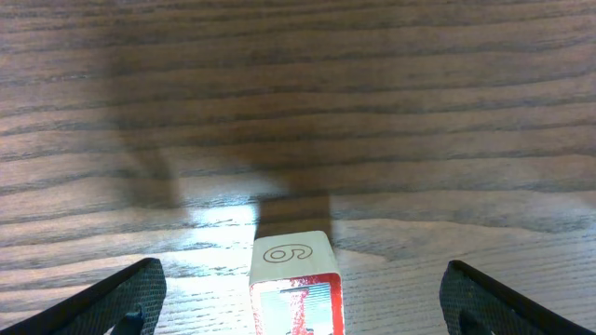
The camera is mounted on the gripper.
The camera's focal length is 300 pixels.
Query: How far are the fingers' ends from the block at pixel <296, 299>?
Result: 9 millimeters.
